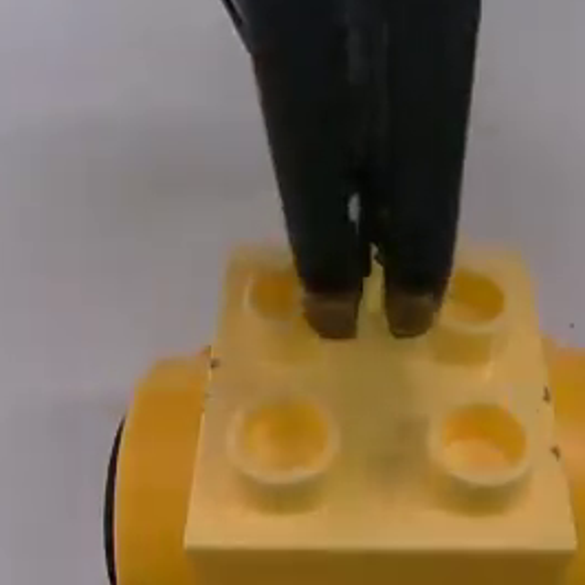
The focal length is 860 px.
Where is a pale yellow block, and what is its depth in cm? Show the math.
Position in the image: (379, 502)
Edges: (199, 446), (555, 446)
Size in the image = 555 - 199 = 356 px
Physical size ≈ 3.2 cm
Distance from the camera = focal length * physical size / size in the image = 860 * 3.2 / 356 = 7.7 cm
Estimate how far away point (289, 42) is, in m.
0.05
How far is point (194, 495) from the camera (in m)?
0.07
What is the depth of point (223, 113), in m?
0.19
